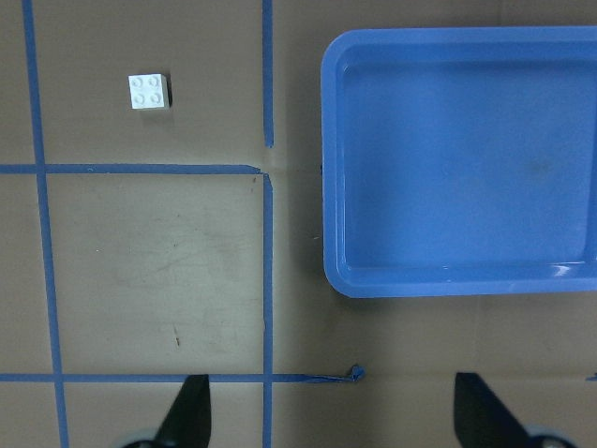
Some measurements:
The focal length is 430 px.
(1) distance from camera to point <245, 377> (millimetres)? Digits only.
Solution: 500
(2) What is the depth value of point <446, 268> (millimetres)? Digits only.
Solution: 481
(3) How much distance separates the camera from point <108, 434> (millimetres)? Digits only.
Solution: 509
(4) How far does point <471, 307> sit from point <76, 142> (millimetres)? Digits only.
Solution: 467
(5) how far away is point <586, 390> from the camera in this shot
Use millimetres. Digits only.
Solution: 510
